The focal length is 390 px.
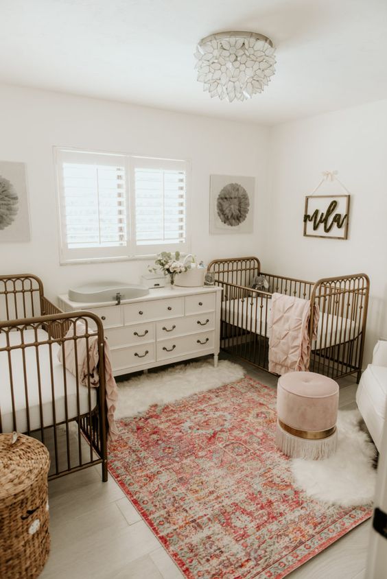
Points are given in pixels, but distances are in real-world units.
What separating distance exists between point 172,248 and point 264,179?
1415mm

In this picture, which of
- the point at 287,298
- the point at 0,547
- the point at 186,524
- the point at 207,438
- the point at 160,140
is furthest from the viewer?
the point at 160,140

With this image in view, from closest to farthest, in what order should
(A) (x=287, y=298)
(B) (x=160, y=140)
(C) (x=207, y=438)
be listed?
(C) (x=207, y=438)
(A) (x=287, y=298)
(B) (x=160, y=140)

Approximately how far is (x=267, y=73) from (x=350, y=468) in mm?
2315

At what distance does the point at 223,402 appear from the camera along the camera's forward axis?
309cm

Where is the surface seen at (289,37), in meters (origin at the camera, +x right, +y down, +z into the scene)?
(0.52, -1.35, 2.11)

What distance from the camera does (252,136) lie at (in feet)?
14.1

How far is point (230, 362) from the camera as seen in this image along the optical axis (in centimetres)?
393

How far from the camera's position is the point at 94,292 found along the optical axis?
10.5ft

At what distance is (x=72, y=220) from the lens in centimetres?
337

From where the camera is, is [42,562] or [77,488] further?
[77,488]

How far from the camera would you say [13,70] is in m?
2.65

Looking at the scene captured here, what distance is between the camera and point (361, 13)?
1840 mm

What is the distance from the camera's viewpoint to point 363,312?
3492 millimetres

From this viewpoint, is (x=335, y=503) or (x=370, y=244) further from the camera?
(x=370, y=244)

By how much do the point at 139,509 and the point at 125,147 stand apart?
112 inches

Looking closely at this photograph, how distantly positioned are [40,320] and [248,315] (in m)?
2.24

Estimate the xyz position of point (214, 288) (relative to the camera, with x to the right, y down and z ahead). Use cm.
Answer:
(20, -1, 372)

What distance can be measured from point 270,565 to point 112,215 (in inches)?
111

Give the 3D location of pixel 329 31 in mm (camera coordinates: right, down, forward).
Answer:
(704, -1331, 2035)

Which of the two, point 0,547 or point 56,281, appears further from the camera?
point 56,281

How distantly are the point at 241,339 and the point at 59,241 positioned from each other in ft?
6.35

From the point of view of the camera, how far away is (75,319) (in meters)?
2.08
